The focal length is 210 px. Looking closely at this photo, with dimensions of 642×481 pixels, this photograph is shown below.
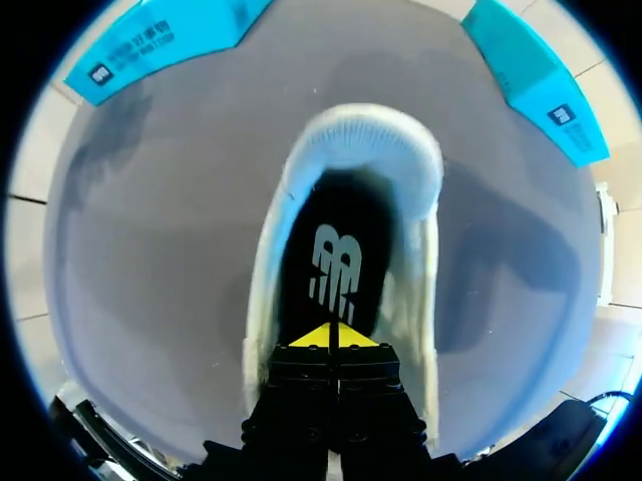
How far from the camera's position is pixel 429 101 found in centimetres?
17.6

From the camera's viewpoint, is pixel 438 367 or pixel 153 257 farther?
pixel 438 367

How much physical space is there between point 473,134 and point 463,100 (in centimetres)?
5.5

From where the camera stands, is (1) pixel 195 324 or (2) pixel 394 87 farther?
(2) pixel 394 87

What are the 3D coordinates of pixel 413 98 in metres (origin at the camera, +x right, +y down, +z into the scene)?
(0.084, -0.158, 0.174)

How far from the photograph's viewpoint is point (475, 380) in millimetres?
174

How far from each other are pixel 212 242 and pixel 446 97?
0.293m

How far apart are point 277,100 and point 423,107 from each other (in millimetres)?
150

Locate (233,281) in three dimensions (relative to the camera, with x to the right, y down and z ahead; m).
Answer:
(-0.081, 0.027, 0.153)

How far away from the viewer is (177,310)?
14.6 cm

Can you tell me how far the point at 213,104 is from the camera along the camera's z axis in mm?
153

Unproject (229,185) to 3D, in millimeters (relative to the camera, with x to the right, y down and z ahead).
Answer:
(-87, -50, 154)

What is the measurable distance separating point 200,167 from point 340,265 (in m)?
0.151

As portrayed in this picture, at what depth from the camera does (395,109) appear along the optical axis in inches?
6.72

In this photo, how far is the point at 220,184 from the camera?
15.3 cm

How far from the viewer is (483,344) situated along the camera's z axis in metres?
0.175

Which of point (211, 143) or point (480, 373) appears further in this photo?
point (480, 373)

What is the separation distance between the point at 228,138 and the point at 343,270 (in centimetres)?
15.4

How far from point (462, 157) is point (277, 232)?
20.4 centimetres

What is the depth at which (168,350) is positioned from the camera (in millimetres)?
143

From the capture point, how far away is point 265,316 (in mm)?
78
